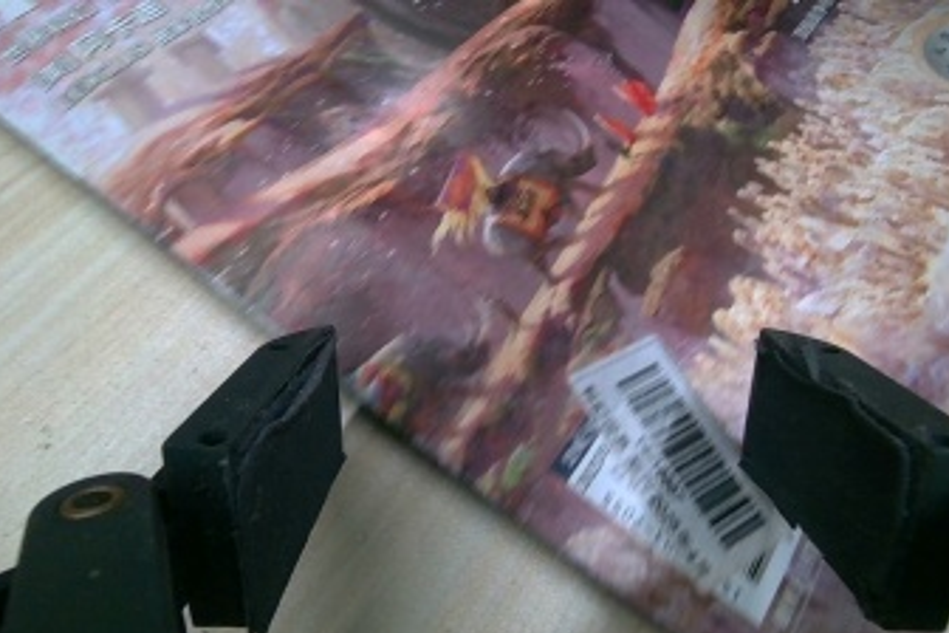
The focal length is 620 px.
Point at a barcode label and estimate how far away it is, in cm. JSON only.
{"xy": [659, 473], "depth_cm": 10.1}
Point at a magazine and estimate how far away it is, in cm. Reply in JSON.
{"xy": [554, 190], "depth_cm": 12.2}
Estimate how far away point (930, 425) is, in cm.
6.6
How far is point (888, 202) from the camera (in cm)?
12.8
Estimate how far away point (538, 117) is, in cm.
12.9
